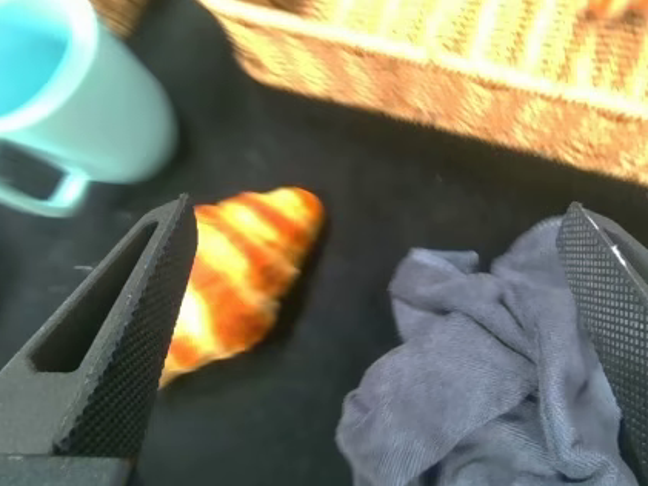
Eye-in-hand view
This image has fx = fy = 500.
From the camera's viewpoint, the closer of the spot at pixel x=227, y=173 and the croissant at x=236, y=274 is the croissant at x=236, y=274.
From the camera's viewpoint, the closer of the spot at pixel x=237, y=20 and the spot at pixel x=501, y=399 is the spot at pixel x=501, y=399.
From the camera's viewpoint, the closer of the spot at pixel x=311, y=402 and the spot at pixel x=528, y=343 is the spot at pixel x=528, y=343.
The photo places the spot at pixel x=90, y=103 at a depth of 9 inches.
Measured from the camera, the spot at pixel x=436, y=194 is 11 inches away.
